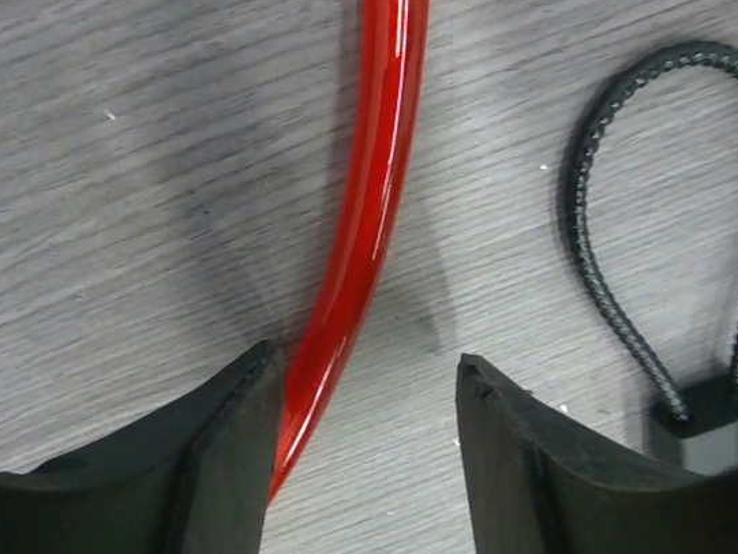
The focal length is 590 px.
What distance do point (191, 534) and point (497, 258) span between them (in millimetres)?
102

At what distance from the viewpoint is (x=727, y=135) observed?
0.487 ft

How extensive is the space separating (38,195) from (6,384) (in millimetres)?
50

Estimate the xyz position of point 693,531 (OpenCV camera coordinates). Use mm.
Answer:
(24, 19, 43)

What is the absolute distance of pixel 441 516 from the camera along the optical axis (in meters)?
0.191

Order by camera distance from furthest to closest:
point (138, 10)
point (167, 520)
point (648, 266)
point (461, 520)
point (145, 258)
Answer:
point (461, 520)
point (648, 266)
point (145, 258)
point (138, 10)
point (167, 520)

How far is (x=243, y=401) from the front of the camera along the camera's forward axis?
0.349 ft

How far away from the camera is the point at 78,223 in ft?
0.420

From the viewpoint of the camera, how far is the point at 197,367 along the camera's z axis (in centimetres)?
14.9

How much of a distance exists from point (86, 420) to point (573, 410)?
0.458ft

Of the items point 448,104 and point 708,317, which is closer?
point 448,104

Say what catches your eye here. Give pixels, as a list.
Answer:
- glossy red plastic-coated cable [386, 142]

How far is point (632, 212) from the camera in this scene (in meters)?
0.153

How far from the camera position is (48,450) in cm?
15.2

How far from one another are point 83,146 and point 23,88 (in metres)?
0.015

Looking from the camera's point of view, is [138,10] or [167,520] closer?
[167,520]

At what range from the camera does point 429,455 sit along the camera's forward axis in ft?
0.585

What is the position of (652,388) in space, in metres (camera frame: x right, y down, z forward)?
(0.090, 0.035, 0.184)
